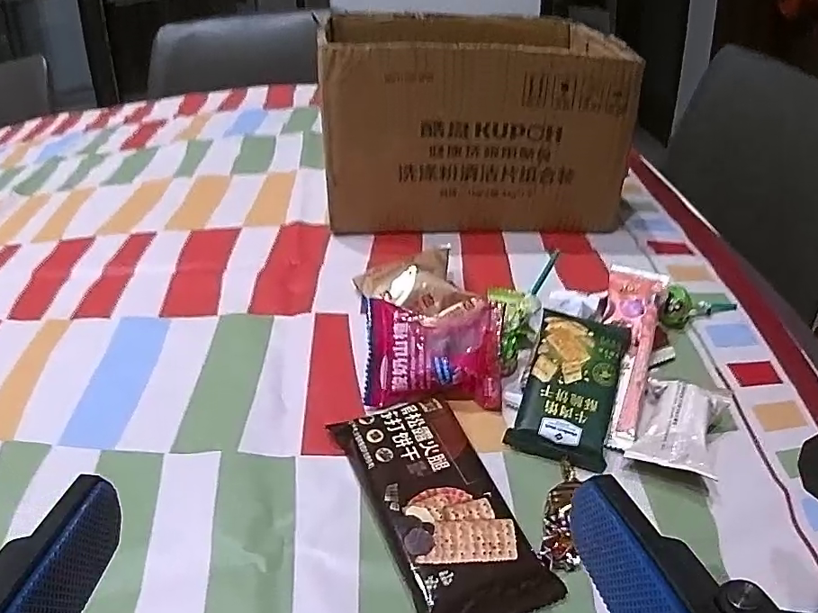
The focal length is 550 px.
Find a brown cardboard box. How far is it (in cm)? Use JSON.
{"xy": [453, 122], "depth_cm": 35.8}
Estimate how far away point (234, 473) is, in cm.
25.8
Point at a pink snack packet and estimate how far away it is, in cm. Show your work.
Position in the image: (448, 354)
Edges: (368, 355), (499, 354)
Size in the image = sqrt((499 - 368)**2 + (355 - 354)**2) = 131 px
Real size ~ 6.8 cm
Distance = focal length * real size / size in the image = 550 * 6.8 / 131 = 28.5 cm
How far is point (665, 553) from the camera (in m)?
0.074
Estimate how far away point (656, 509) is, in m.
0.223
